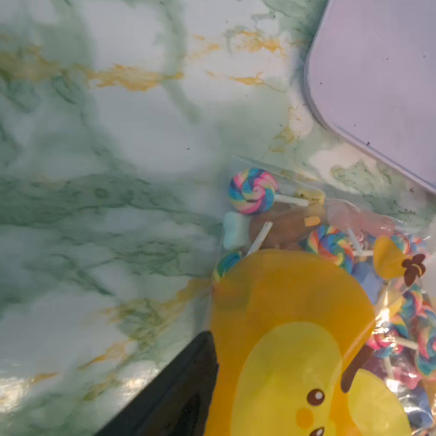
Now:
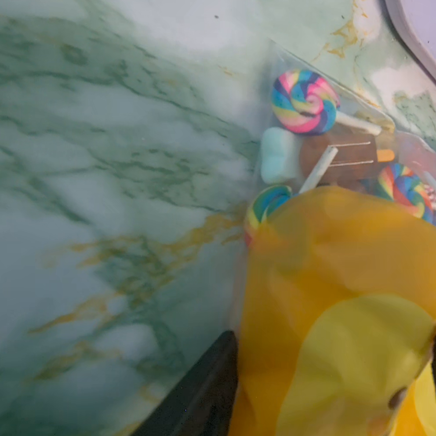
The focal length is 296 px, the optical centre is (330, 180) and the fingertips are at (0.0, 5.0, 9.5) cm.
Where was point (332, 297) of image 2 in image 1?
[265, 327]
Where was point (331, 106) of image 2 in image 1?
[270, 192]
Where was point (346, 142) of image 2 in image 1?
[284, 214]
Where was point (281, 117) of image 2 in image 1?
[235, 205]
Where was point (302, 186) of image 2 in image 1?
[248, 250]
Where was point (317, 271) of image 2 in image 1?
[252, 313]
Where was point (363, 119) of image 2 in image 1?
[296, 196]
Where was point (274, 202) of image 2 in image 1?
[229, 263]
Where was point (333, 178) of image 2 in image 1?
[275, 241]
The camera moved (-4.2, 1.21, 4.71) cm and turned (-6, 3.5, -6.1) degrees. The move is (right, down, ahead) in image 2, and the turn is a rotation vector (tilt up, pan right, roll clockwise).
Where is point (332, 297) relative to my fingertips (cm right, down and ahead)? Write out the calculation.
Match in image 1: (265, 327)
Lens distortion: small
With the camera's turn undone = (265, 327) rotated by (6, -3.5, 6.1) degrees = (236, 284)
Parallax in x = 236 − 332 = -96 px
Pixels from centre = 236 − 330 = -94 px
Depth = (focal length × move right − pixels from centre × move ahead) / parallax = (296 × (-4.2) − (-94) × 4.71) / (-96) = (-1243.2 − (-442.74)) / (-96) = -800.46 / (-96) = 8.3 cm
Right of the camera ≈ 0.0 cm
Down from the camera ≈ 3.1 cm
Offset = (right, down, depth) − fingertips = (0.0, 3.1, 8.3) − (0.0, 5.0, 9.5) = (0.0, -1.9, -1.2) cm
Between the fingers? no
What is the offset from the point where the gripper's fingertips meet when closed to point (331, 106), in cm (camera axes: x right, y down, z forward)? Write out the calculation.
Match in image 1: (270, 192)
Lens distortion: small
With the camera's turn undone = (270, 192) rotated by (6, -3.5, 6.1) degrees = (251, 153)
Parallax in x = 251 − 331 = -80 px
Pixels from centre = 251 − 330 = -79 px
Depth = (focal length × move right − pixels from centre × move ahead) / parallax = (296 × (-4.2) − (-79) × 4.71) / (-80) = (-1243.2 − (-372.09)) / (-80) = -871.11 / (-80) = 10.9 cm
Right of the camera ≈ 0.0 cm
Down from the camera ≈ -2.5 cm
Offset = (right, down, depth) − fingertips = (0.0, -2.5, 10.9) − (0.0, 5.0, 9.5) = (0.0, -7.5, 1.4) cm
Between the fingers? no
